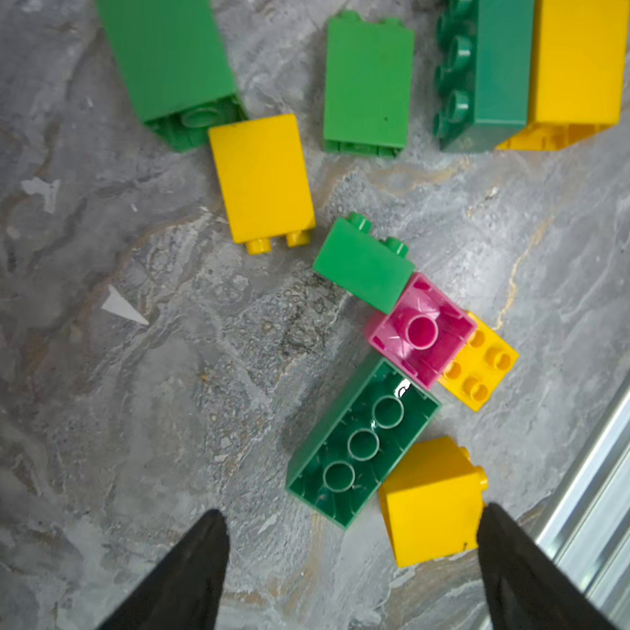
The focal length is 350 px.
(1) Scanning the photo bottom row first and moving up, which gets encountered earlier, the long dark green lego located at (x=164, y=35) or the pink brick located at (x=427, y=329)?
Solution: The pink brick
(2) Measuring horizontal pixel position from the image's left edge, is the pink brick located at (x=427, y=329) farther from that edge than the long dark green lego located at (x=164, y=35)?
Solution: Yes
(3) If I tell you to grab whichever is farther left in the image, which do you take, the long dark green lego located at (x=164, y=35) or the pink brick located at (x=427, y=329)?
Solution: The long dark green lego
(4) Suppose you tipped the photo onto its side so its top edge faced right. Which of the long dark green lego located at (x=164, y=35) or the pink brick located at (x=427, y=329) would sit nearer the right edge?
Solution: The long dark green lego
